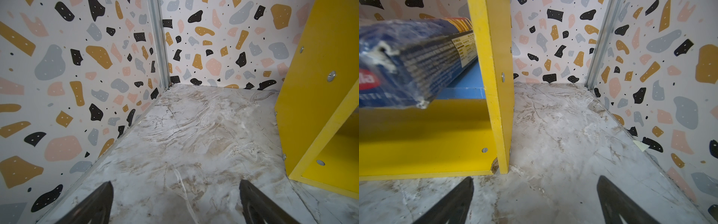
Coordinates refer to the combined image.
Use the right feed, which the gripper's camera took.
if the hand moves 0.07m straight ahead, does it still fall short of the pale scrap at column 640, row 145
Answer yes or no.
yes
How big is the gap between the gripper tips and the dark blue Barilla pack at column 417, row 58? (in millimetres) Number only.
107
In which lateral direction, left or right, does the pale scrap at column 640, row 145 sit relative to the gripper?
right
